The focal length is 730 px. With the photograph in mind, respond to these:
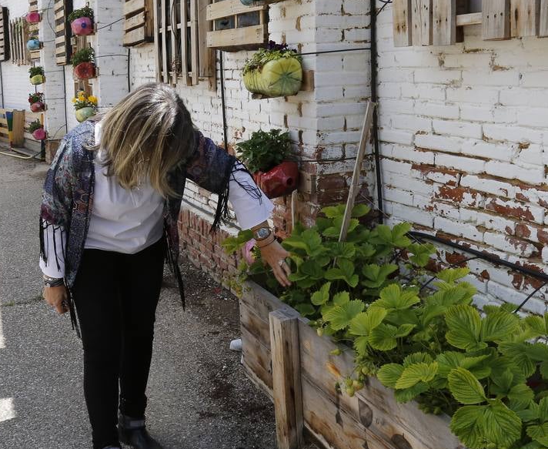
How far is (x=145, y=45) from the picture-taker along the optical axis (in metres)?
7.66

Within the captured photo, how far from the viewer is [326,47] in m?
3.98

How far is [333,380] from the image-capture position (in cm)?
263

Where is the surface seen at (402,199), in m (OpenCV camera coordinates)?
(0.70, -0.14, 3.95)

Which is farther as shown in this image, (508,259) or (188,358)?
(188,358)

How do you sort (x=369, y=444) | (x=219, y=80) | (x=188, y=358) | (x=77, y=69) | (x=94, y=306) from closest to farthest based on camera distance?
(x=369, y=444)
(x=94, y=306)
(x=188, y=358)
(x=219, y=80)
(x=77, y=69)

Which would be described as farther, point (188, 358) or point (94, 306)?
point (188, 358)

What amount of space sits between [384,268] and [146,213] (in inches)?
39.3

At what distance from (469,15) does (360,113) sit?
3.76ft

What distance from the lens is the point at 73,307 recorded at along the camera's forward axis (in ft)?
10.5

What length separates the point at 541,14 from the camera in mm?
2670

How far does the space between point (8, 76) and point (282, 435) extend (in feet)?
52.0

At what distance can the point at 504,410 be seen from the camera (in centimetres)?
183

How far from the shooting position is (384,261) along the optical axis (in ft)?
10.9

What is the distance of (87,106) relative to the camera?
9.39 m

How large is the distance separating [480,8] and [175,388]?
254 centimetres

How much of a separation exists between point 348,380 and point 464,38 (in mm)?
1757

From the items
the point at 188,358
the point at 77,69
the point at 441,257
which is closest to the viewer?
the point at 441,257

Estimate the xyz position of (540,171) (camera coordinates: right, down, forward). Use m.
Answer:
(1.10, -0.22, 3.03)

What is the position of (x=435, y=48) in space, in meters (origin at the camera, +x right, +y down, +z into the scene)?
(0.78, -0.85, 3.53)

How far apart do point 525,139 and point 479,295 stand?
78 centimetres

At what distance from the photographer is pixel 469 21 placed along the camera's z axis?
3084 mm

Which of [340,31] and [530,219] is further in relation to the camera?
[340,31]
